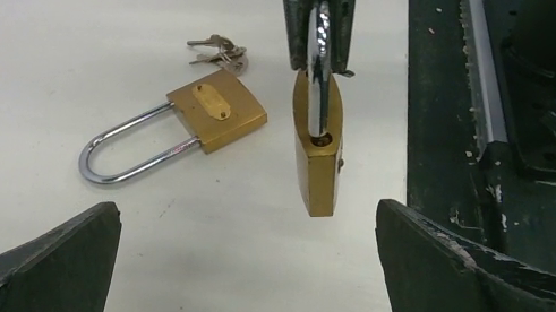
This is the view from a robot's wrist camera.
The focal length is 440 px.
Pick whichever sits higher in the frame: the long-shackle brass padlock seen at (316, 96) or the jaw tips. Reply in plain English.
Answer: In the frame, the long-shackle brass padlock seen at (316, 96) appears higher than the jaw tips.
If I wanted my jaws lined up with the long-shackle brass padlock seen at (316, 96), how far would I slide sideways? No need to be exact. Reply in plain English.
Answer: 2 cm to the right to line up with the long-shackle brass padlock seen at (316, 96).
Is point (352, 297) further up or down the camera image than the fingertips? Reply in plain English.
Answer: Point (352, 297) is further down in the camera image.
